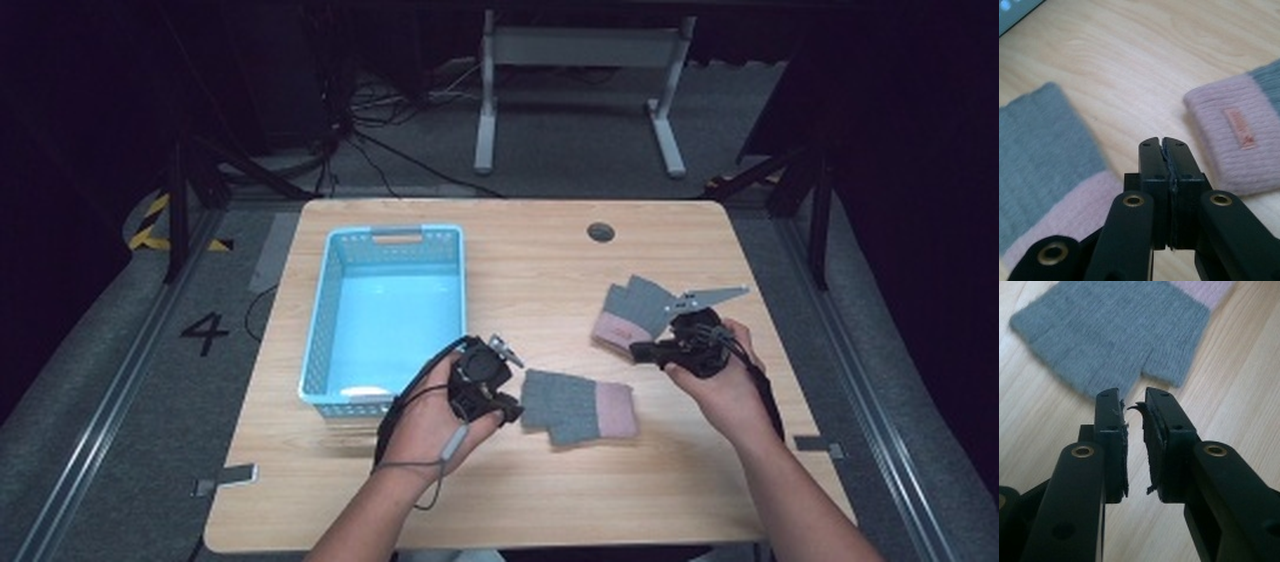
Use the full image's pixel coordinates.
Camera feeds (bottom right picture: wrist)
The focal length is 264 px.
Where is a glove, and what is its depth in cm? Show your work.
Pixel: (1112, 325)
Endpoints: (1017, 334), (1201, 334)
Size in the image = 1201 - 1017 = 184 px
Physical size: about 12.6 cm
Depth = focal length * physical size / size in the image = 264 * 12.6 / 184 = 18.1 cm
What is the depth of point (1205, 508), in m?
0.074
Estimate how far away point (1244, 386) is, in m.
0.197
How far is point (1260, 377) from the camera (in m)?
0.201
